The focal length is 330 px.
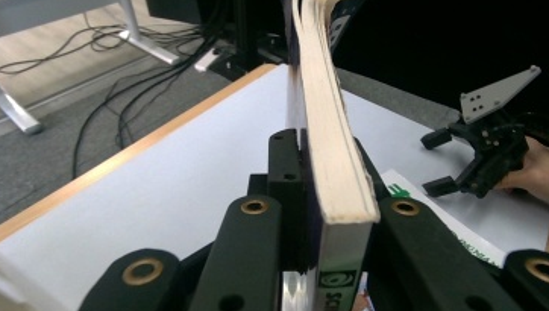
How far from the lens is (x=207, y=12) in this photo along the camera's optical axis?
1823 mm

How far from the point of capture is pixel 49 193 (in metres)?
1.226

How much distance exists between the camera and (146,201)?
42.3cm

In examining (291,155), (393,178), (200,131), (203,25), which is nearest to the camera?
(291,155)

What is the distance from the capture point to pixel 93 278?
352 mm

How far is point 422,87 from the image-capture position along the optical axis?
1.255 metres

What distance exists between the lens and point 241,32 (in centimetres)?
165.8

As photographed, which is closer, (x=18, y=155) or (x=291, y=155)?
(x=291, y=155)

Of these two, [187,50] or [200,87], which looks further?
[187,50]

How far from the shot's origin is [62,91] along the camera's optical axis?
166.6 cm

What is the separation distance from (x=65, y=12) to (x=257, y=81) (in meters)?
1.557

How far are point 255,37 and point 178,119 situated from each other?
1.273 m

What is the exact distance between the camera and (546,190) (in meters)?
0.380

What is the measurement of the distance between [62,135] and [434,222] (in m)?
1.672

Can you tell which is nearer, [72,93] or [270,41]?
[72,93]

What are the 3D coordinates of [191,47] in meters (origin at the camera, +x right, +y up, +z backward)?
(-0.494, 0.647, -2.002)

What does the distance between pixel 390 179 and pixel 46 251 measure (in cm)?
42.2

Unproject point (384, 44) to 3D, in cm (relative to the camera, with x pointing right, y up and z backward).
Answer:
(43.0, 43.2, -126.7)

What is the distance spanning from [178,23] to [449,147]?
6.962 feet

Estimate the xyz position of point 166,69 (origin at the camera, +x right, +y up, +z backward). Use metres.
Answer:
(-0.594, 0.475, -1.835)

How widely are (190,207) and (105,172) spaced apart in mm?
146

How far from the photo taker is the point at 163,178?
1.478 feet

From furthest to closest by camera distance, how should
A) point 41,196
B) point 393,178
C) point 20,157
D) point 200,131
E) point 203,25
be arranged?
point 203,25, point 20,157, point 41,196, point 200,131, point 393,178
